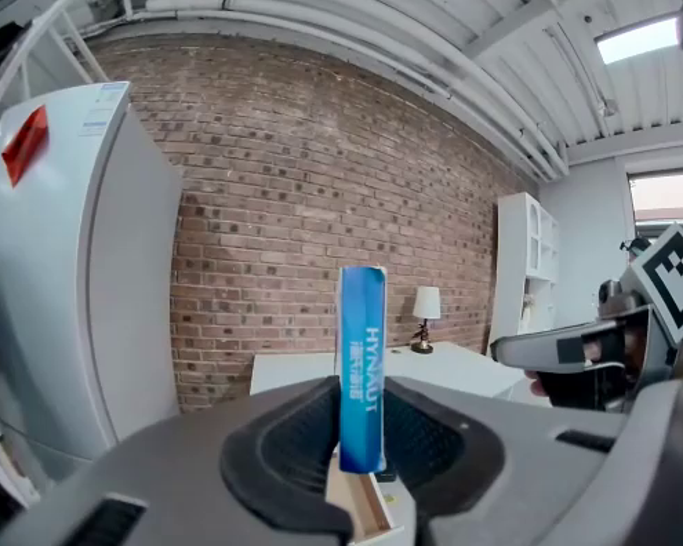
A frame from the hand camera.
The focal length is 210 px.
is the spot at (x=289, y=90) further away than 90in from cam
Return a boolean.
false
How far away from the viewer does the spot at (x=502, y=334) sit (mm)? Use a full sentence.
The z-distance from the camera to the spot at (x=502, y=334) is 1345mm.
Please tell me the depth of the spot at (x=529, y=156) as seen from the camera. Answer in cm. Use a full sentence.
The estimated depth of the spot at (x=529, y=156) from the camera is 156.1cm.
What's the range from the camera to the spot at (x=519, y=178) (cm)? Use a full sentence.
From the lens, the spot at (x=519, y=178) is about 177.2cm away.
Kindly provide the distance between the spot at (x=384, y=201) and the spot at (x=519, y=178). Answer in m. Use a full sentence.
From the spot at (x=384, y=201) to the spot at (x=519, y=178) it is 2.004m.
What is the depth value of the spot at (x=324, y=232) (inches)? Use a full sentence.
The spot at (x=324, y=232) lies at roughly 40.2in from the camera.
